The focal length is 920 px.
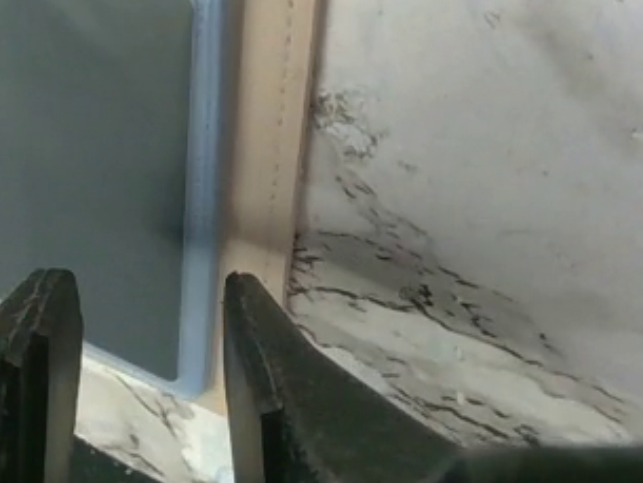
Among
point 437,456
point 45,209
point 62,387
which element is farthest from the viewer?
point 45,209

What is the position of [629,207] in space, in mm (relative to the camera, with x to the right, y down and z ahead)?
(42, -5, 134)

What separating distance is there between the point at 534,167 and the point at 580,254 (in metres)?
0.015

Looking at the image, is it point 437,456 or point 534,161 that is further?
point 534,161

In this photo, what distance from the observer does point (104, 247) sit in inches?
6.72

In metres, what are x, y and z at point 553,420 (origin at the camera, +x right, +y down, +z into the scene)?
(0.037, 0.029, 0.160)

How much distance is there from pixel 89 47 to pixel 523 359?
8.7 cm

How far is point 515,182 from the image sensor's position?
13.8 cm

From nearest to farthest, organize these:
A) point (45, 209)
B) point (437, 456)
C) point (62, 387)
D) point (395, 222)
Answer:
1. point (437, 456)
2. point (62, 387)
3. point (395, 222)
4. point (45, 209)

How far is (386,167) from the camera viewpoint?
14.6 centimetres

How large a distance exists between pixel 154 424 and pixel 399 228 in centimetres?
9.0

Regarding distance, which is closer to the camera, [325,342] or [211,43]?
[211,43]

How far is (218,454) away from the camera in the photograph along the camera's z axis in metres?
0.206

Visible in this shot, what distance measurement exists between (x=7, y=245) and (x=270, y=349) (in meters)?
0.097

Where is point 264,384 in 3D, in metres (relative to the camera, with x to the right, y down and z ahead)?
(-0.006, 0.015, 0.096)

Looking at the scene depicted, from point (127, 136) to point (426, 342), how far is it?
0.062 m

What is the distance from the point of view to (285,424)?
8.5cm

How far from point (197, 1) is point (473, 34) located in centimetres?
4.1

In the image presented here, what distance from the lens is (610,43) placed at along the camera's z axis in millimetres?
122

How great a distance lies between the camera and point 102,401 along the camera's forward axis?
0.215 metres

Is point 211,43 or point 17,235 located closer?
point 211,43

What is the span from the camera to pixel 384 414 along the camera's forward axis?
0.089 metres

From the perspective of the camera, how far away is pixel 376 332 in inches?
6.52
